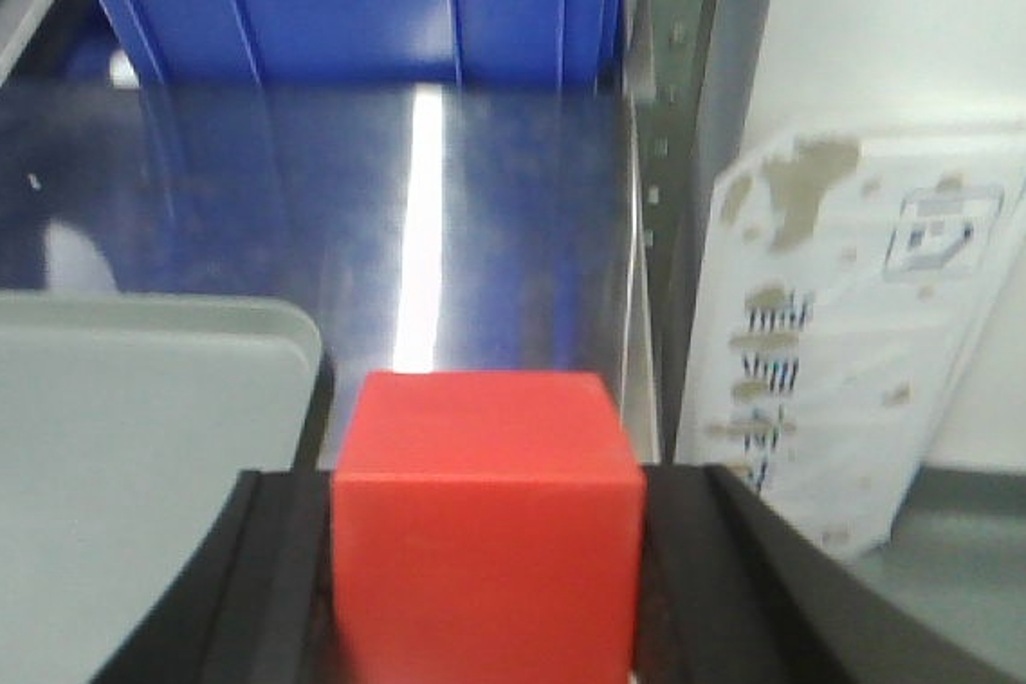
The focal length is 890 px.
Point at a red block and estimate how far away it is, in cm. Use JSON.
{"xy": [491, 488], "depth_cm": 9.5}
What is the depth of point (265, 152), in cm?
53.5
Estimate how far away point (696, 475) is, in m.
0.11
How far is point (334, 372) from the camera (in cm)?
41.0
